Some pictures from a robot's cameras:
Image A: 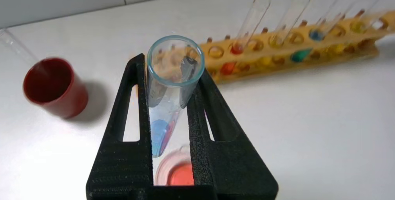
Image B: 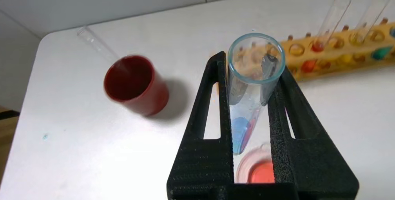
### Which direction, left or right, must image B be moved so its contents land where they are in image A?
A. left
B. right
A.

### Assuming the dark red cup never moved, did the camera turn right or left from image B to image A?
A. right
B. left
A.

